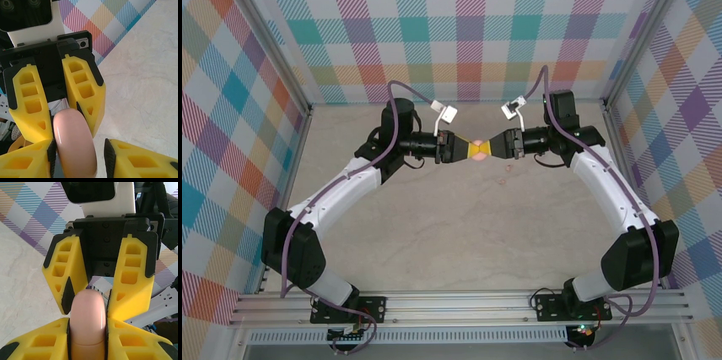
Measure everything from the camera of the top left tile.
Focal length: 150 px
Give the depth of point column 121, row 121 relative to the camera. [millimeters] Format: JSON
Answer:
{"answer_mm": 492}
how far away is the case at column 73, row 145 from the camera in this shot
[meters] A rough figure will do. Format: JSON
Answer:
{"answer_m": 0.08}
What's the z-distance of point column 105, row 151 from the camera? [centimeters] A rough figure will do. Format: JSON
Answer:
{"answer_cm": 9}
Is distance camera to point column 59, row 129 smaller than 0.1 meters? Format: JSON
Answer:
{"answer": true}
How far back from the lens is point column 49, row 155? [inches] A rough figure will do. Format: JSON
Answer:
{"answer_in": 3}
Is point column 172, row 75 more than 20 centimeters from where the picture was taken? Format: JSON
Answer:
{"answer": true}
